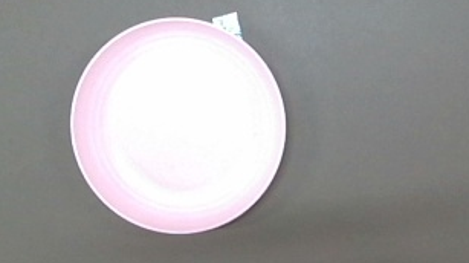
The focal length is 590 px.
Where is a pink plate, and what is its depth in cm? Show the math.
Pixel: (177, 112)
Opposite edges: (177, 19), (177, 233)
Apparent span = 233 - 19 = 214 px
Physical span ≈ 19.7 cm
Depth = focal length * physical span / apparent span = 590 * 19.7 / 214 = 54.3 cm
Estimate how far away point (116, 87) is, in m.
0.55
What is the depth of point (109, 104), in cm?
54.6
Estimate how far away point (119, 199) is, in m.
0.55
